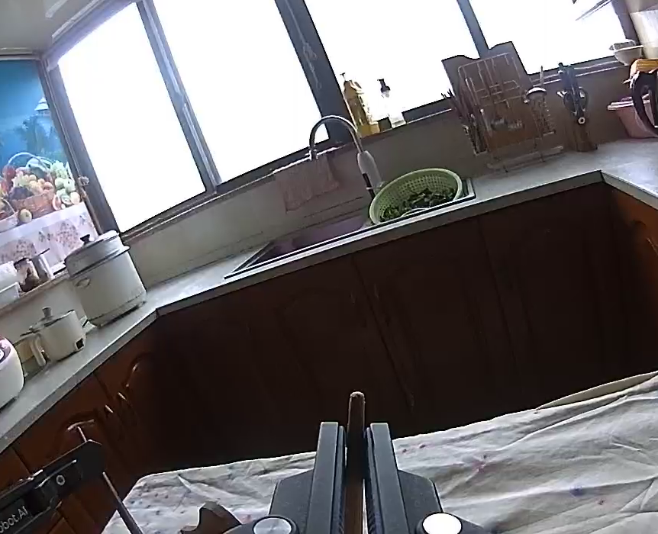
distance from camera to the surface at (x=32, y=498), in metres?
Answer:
Around 0.131 metres.
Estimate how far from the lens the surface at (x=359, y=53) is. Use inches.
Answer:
Around 71.4 inches.
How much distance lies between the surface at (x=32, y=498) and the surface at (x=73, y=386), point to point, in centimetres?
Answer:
Around 116.0 centimetres.
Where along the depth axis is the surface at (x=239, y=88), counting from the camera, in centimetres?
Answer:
Around 199.4 centimetres.
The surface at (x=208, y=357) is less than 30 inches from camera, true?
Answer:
No.
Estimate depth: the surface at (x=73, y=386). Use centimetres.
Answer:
Around 110.8 centimetres.
